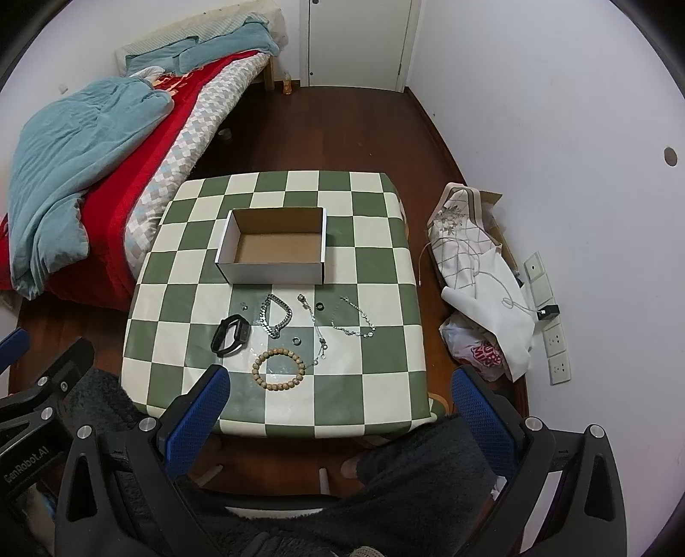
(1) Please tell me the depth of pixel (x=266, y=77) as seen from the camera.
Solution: 165.2cm
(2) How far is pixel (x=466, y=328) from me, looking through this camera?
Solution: 79.0cm
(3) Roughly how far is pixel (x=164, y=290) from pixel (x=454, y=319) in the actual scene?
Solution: 84.6cm
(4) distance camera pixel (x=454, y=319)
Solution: 84.2cm
